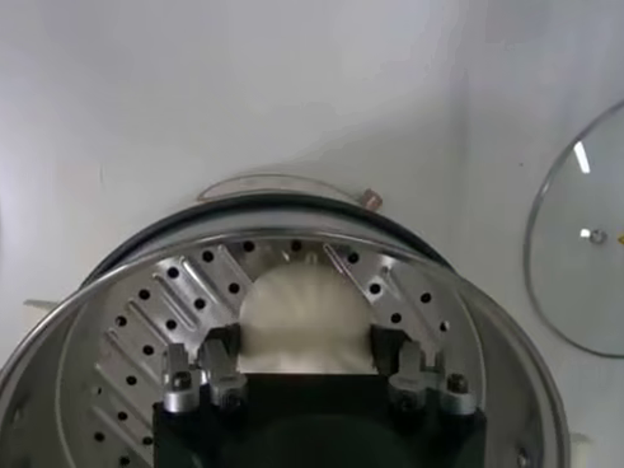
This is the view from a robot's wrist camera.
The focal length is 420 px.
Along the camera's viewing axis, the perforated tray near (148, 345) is 25.3 cm out.
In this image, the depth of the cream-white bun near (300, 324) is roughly 22.9 cm.
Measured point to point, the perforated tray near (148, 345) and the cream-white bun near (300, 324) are 10.0 cm apart.
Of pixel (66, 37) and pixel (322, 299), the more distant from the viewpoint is pixel (66, 37).
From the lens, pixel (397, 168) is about 39.7 cm away.
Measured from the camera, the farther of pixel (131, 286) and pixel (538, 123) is pixel (538, 123).
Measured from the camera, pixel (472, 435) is 14.3 cm away.
